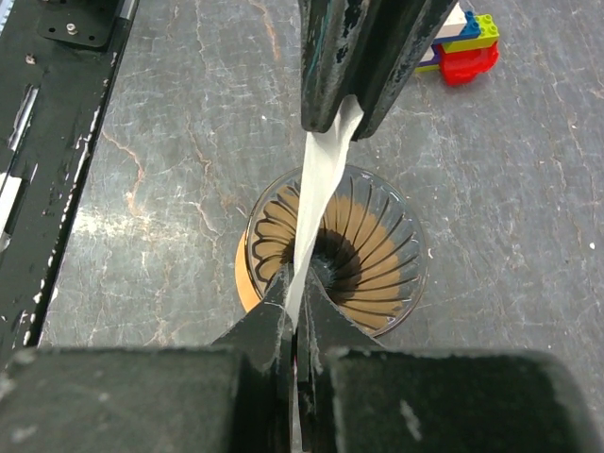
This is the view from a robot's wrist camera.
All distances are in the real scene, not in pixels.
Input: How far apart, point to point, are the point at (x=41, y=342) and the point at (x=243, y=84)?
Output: 0.320 m
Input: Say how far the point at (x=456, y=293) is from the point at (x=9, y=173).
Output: 0.450 m
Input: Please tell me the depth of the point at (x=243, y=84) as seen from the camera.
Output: 0.453 m
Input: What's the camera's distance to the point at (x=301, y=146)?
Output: 0.440 m
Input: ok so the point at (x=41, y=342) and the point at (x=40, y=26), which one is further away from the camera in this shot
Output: the point at (x=40, y=26)
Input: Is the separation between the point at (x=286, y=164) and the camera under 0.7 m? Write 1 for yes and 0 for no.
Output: 1
